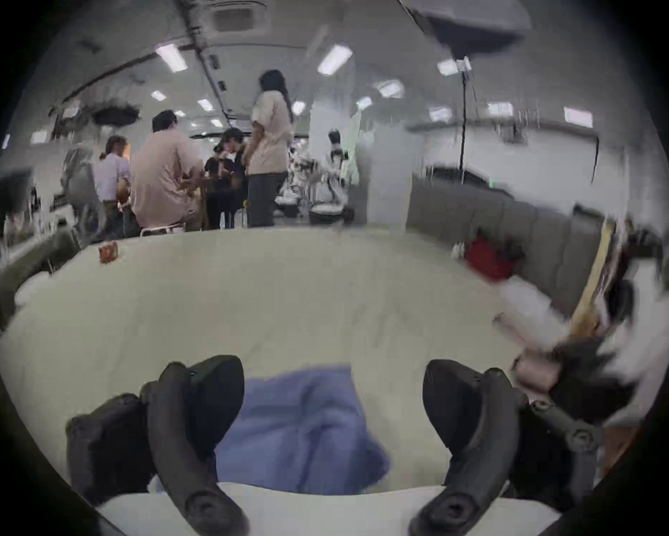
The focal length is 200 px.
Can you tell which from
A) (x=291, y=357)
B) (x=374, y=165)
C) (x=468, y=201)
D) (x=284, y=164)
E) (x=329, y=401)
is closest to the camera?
(x=329, y=401)

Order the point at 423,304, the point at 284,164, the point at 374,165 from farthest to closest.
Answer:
the point at 374,165
the point at 284,164
the point at 423,304

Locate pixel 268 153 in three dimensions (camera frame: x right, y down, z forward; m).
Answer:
(-0.415, -0.727, 1.113)

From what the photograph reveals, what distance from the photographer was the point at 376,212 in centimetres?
327.5

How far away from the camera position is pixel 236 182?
5.261 ft

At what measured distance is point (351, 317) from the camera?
422 millimetres

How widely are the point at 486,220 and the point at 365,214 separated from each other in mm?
2627

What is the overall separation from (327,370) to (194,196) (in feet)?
4.786

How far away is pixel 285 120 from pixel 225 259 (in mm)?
1042

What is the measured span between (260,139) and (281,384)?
4.361 ft

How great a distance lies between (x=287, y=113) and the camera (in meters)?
1.046

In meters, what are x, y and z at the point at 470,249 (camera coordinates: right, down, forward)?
(0.617, -0.086, 0.782)

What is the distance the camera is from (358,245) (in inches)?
35.31

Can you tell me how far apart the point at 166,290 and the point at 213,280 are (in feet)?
0.438

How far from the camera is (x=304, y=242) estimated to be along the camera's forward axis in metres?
0.854

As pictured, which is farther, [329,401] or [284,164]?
[284,164]

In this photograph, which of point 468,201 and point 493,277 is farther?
point 468,201

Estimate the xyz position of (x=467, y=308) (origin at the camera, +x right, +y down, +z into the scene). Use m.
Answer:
(0.385, 0.116, 0.497)

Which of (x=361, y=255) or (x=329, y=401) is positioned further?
(x=361, y=255)

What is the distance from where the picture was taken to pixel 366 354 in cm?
32.8

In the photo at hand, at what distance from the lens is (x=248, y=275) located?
529 mm

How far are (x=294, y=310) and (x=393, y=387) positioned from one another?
25.0 centimetres

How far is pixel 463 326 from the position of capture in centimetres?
41.9
